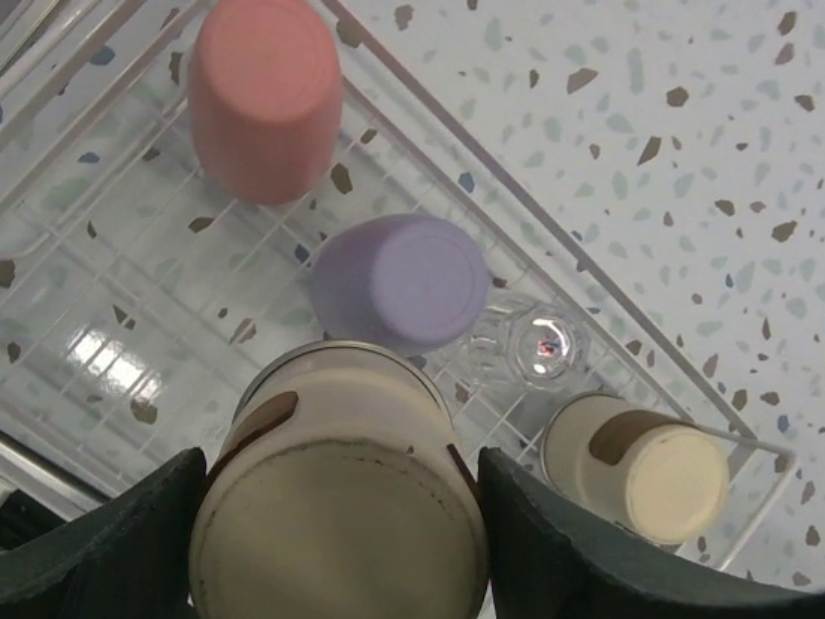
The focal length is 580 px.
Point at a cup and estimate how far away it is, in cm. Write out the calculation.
Pixel: (266, 90)
Edge pixels: (189, 102), (341, 102)
Apparent span = 341 - 189 = 152 px
True span: about 6.3 cm
Distance from the camera = focal length * true span / apparent span = 580 * 6.3 / 152 = 24.0 cm
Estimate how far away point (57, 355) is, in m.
0.352
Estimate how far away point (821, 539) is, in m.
0.496
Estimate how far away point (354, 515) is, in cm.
11.5
